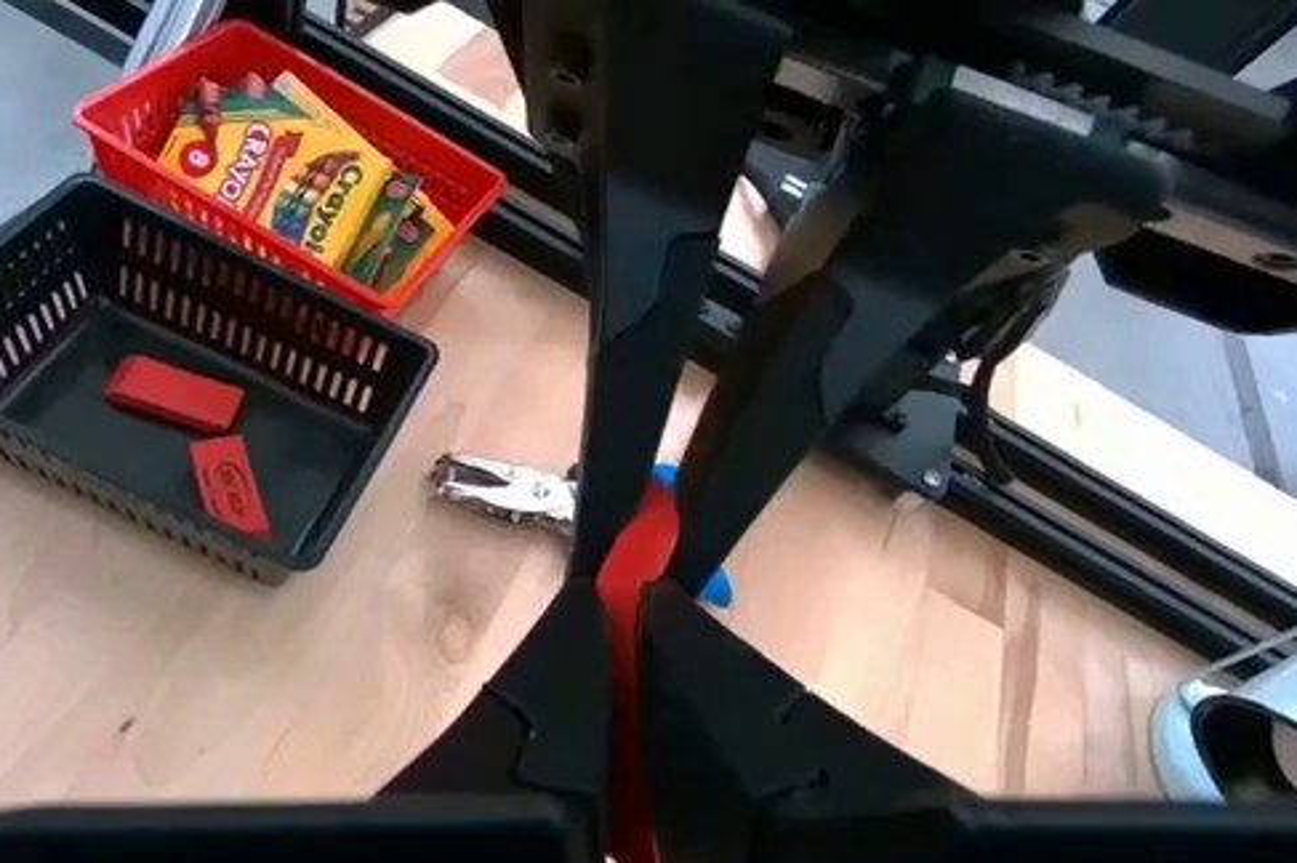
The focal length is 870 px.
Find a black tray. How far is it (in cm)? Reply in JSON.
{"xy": [102, 283], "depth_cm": 36.2}
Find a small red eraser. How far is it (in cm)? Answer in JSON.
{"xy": [155, 387], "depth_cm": 34.7}
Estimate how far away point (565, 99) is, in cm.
12.7
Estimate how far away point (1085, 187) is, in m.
0.102
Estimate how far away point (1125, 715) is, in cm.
44.2
